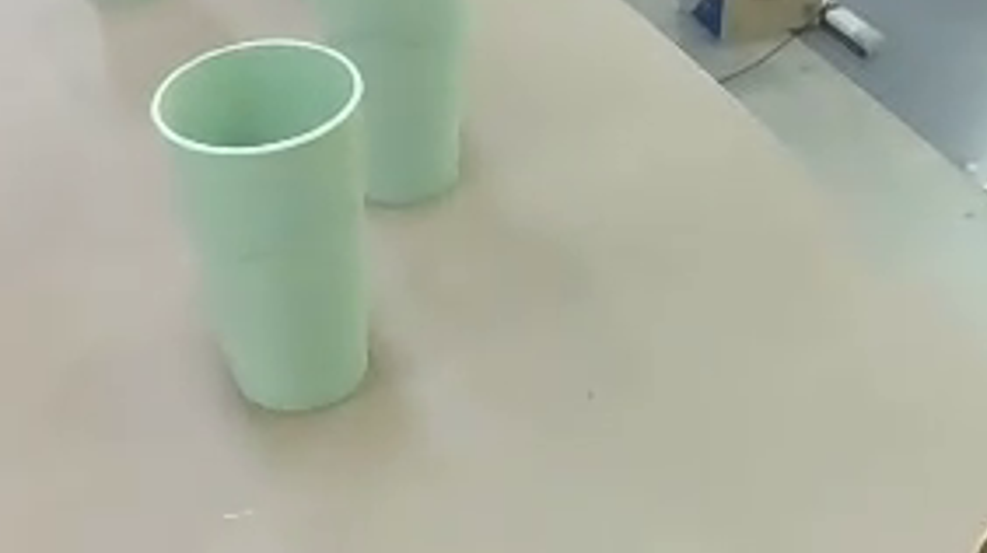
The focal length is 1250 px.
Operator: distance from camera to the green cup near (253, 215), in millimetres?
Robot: 505 mm
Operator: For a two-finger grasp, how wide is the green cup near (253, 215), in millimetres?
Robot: 74 mm
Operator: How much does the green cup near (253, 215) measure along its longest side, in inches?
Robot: 6.8 in
